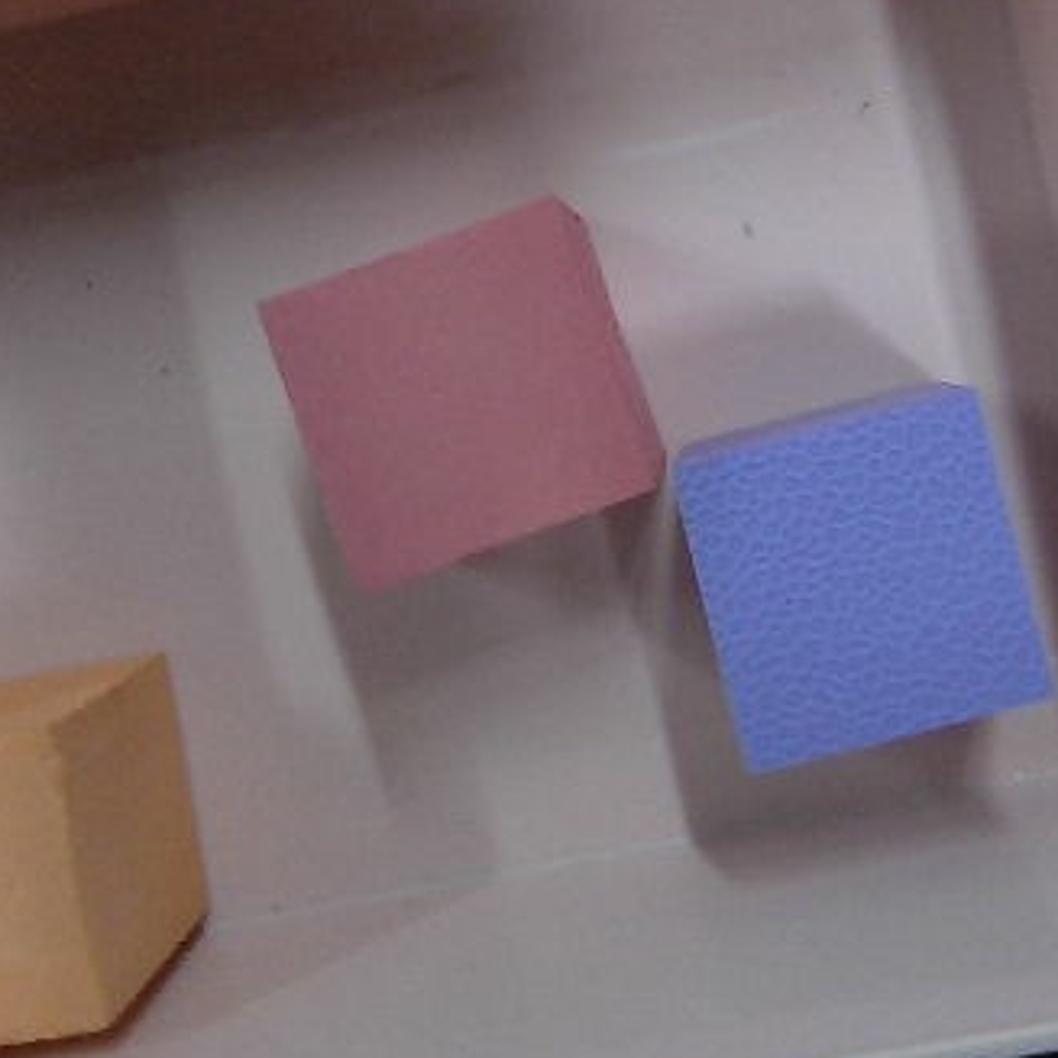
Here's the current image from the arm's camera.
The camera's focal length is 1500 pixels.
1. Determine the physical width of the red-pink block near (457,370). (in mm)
Around 65 millimetres.
